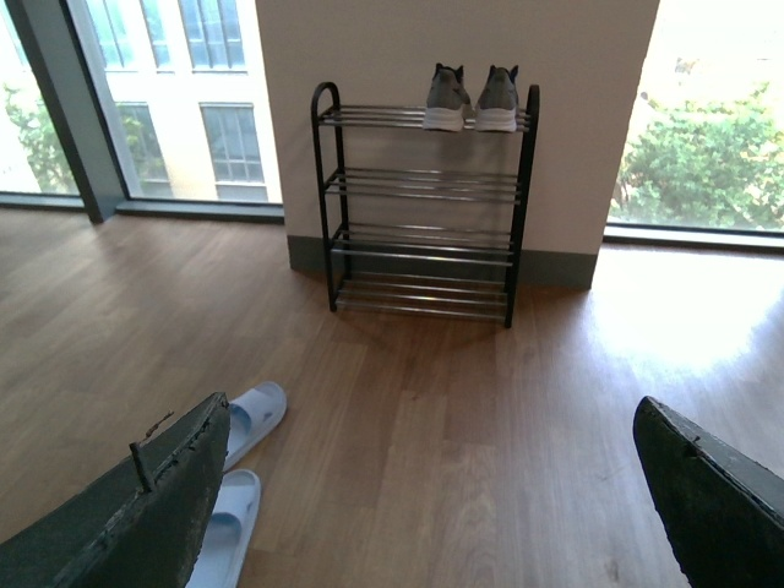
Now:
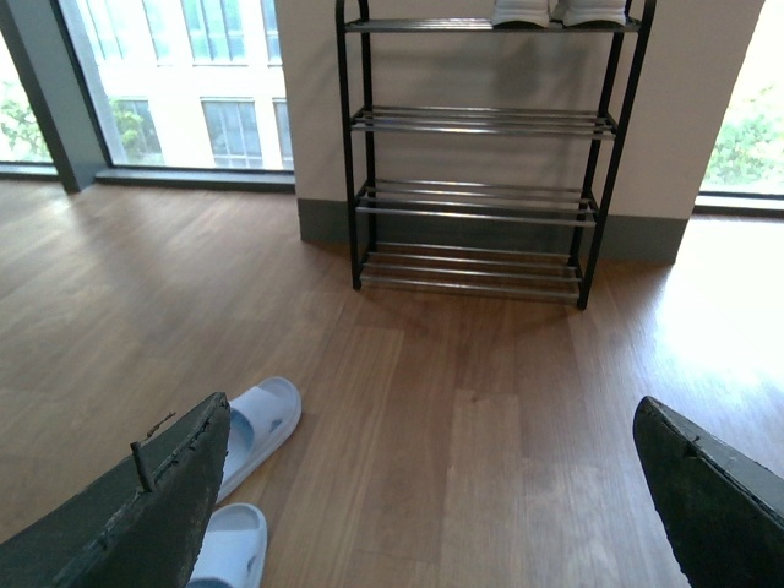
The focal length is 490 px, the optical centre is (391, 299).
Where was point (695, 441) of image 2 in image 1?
on the gripper
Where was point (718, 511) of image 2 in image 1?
on the gripper
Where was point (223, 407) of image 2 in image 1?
on the gripper
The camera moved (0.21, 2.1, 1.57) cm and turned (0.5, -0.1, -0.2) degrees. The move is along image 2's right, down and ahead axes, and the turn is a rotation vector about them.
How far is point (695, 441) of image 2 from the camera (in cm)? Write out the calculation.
Same point in image 1: it moves with the camera, so can't triangulate
Depth by eye ≈ 8.3 cm
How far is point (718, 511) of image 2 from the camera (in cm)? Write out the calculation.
Same point in image 1: it moves with the camera, so can't triangulate
Depth by eye ≈ 7.7 cm
